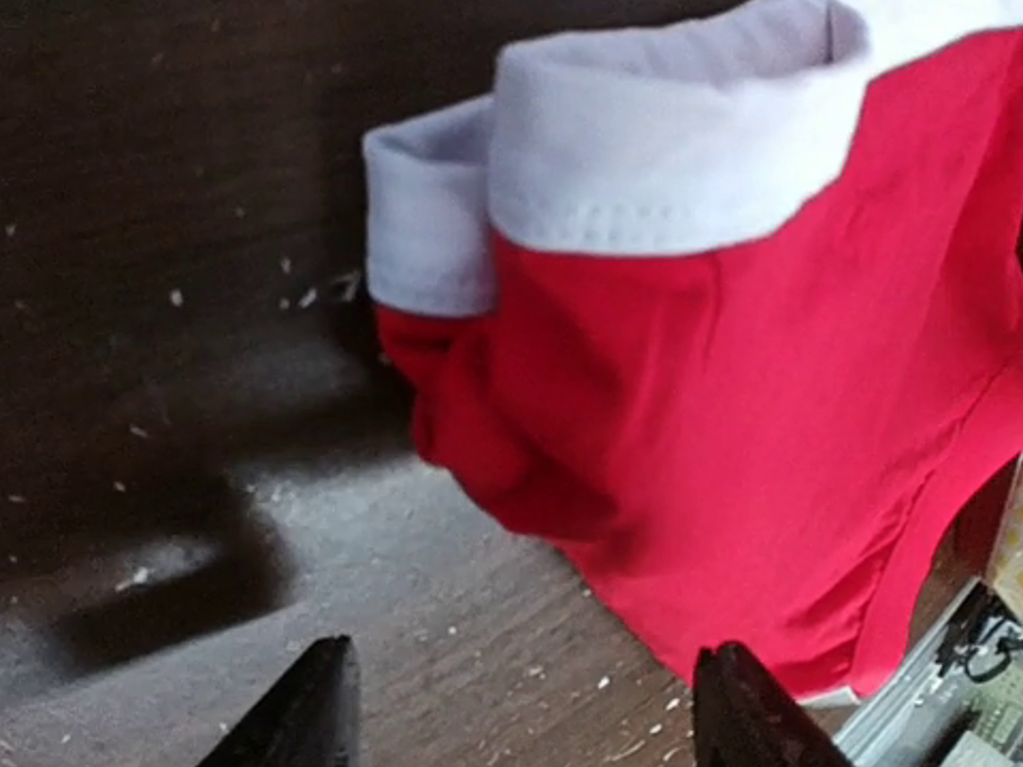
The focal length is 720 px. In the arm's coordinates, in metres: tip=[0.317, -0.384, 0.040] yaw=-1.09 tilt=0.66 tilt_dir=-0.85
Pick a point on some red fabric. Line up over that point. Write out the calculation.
Red fabric: at (834, 459)
Where the gripper would land: (428, 572)
Gap right in the image ≈ 0.101 m
Gap up in the image ≈ -0.005 m (measured parallel to the ground, though from here the point appears above the landing spot)
Image right, in the arm's axes = (cos(yaw), sin(yaw)) = (cos(-1.09), sin(-1.09)) = (0.462, -0.887)
Image up, in the arm's axes = (-sin(yaw), cos(yaw)) = (0.887, 0.462)
Move = gap right * image right + gap up * image up = 0.101 * (0.462, -0.887) + (-0.005) * (0.887, 0.462) = (0.042, -0.092) m
Target = tip + move = (0.317, -0.384) + (0.042, -0.092) = (0.359, -0.476) m
Length of the move = sqrt(0.042^2 + (-0.092)^2) = 0.101 m
Already lined up (within 0.02 m)? 0.101 >= 0.02, so no
